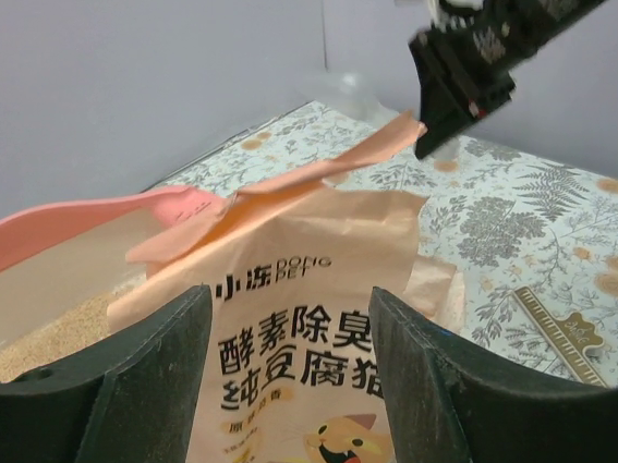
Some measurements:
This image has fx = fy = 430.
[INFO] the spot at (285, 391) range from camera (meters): 0.267
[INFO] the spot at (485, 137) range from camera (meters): 0.820
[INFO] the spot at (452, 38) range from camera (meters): 0.386
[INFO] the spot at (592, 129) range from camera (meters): 0.695
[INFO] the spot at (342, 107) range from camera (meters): 0.921
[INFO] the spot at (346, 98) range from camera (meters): 0.955
